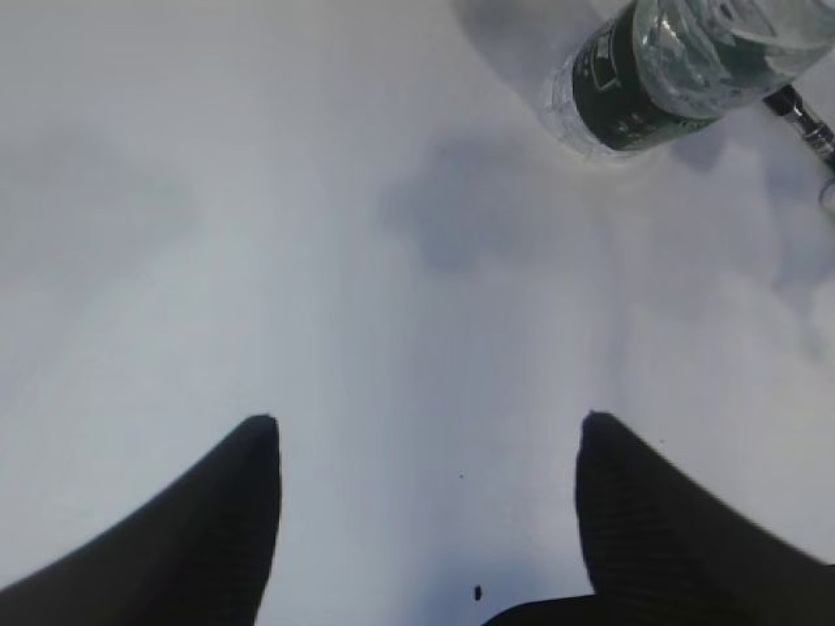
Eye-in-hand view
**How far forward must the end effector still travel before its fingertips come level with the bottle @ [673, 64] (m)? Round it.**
0.14 m.

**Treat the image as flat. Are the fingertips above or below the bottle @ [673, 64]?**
Below.

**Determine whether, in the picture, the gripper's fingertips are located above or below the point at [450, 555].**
Above.

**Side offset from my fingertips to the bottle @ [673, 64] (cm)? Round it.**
Right by 9 cm.

